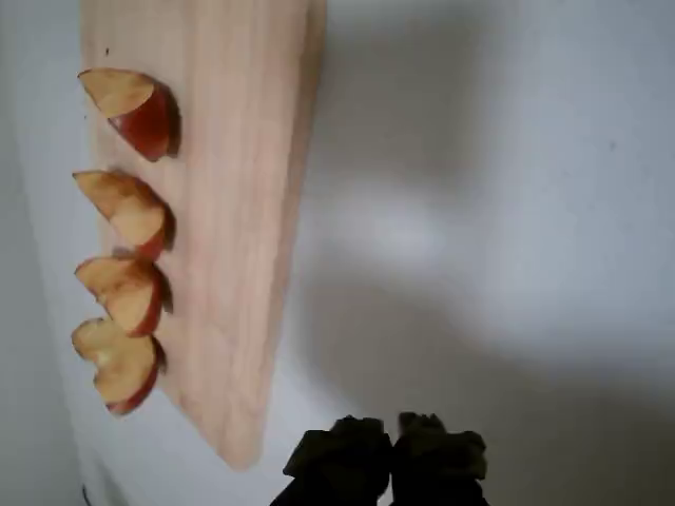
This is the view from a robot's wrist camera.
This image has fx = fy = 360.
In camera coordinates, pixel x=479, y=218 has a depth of eleven centimetres.
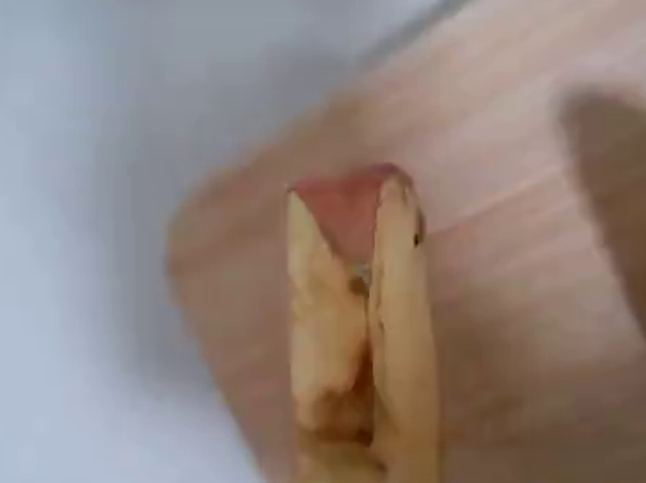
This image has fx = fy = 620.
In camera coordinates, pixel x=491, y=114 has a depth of twelve centimetres.
